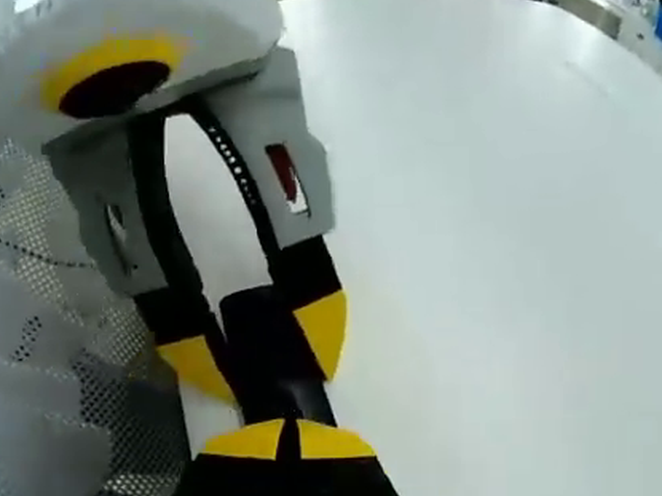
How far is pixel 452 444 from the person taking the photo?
0.434 ft

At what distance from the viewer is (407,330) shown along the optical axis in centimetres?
16.7

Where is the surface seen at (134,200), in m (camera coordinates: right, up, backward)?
(-0.066, 0.017, -0.100)

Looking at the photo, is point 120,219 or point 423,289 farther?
point 423,289

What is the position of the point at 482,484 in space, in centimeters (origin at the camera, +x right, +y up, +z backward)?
(7.7, -10.9, -11.9)

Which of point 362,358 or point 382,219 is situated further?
point 382,219

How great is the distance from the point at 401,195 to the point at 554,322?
129mm

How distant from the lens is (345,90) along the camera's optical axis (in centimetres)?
30.8

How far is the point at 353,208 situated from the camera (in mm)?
216

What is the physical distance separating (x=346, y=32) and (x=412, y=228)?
1.192ft

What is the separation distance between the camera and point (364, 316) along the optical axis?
6.82 inches

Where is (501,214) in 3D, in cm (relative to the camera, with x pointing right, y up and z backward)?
(11.7, 2.3, -20.8)

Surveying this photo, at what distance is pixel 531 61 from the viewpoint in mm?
362

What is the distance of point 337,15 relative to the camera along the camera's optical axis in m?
0.474

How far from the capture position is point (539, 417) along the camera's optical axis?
13.4 cm

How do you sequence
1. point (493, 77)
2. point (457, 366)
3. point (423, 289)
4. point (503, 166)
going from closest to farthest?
point (457, 366) → point (423, 289) → point (503, 166) → point (493, 77)

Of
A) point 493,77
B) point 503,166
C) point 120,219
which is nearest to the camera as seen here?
point 120,219

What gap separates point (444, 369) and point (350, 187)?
13.2cm

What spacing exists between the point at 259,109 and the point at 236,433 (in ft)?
0.334

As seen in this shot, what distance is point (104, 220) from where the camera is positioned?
100 mm

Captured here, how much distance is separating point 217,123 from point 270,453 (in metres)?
0.101

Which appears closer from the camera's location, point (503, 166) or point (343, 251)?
point (343, 251)

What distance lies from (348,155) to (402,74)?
0.157 meters
